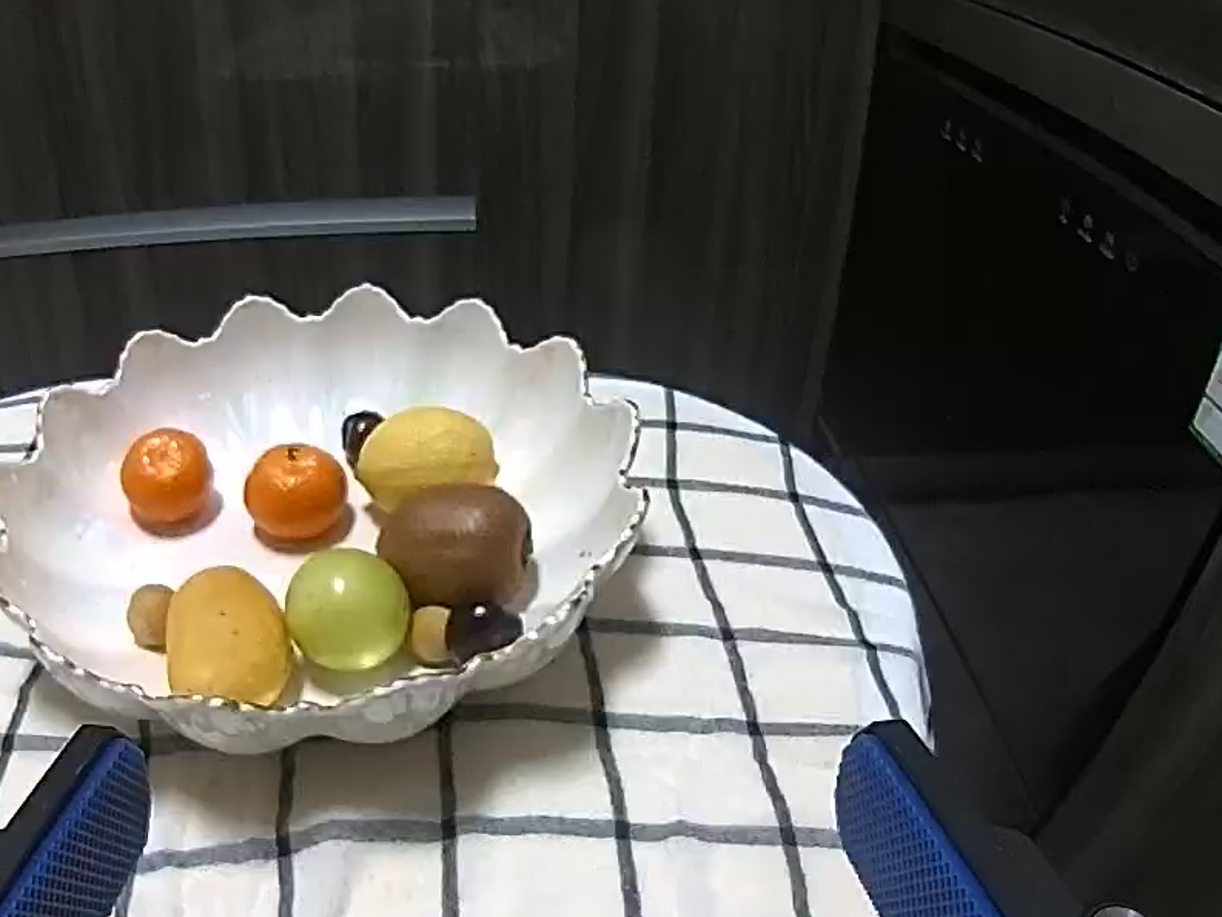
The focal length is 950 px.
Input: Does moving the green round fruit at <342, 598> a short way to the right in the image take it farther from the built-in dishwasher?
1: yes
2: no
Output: 2
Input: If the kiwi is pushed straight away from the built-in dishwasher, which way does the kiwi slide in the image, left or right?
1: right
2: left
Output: 2
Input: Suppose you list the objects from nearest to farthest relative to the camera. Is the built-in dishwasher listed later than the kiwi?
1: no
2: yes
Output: 2
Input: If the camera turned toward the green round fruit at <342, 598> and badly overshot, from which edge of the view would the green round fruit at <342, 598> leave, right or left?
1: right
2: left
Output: 1
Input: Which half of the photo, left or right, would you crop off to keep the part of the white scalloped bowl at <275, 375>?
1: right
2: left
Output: 1
